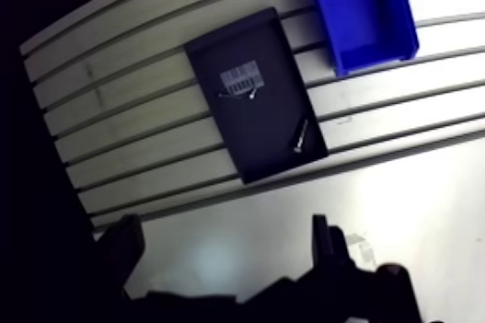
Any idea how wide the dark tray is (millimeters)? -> 127 millimeters
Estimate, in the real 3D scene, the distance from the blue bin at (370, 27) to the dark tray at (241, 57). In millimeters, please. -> 175 millimeters
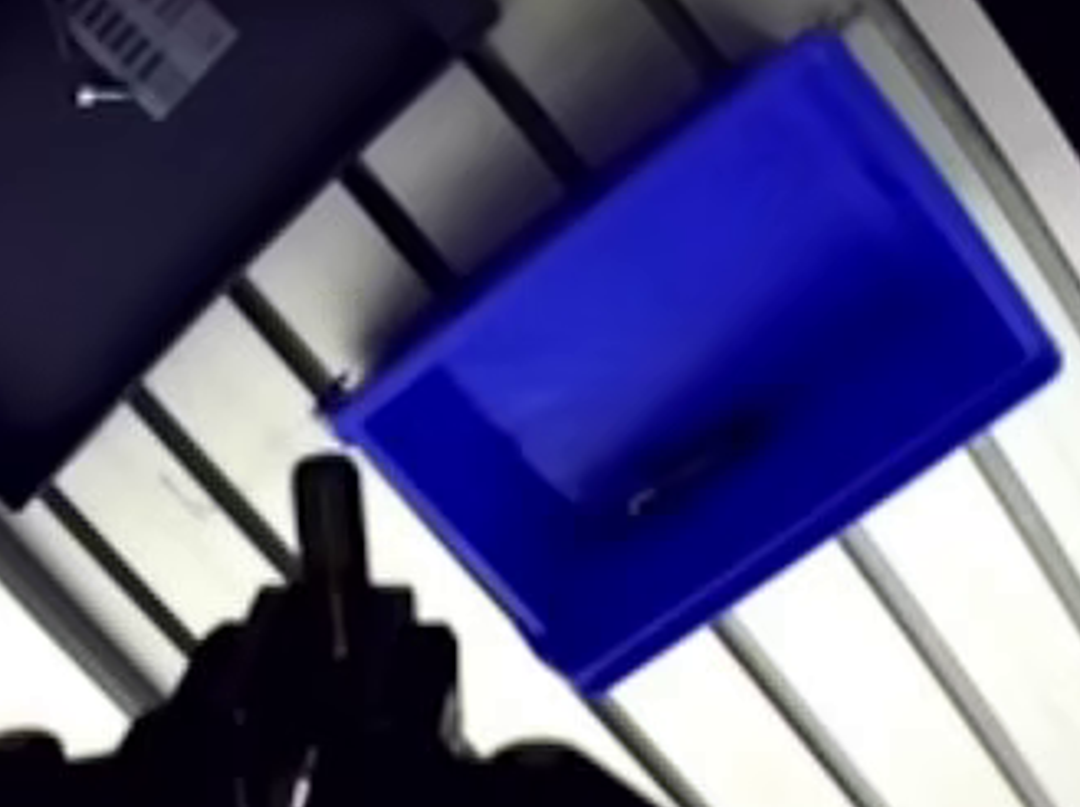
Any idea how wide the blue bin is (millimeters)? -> 104 millimeters
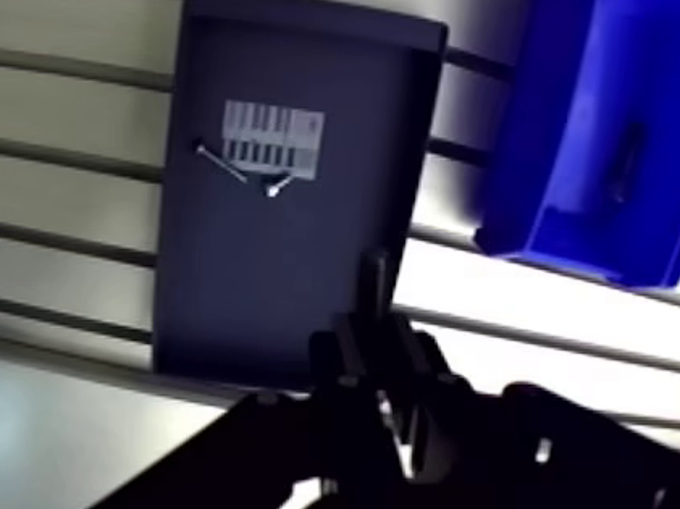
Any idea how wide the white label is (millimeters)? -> 36 millimeters
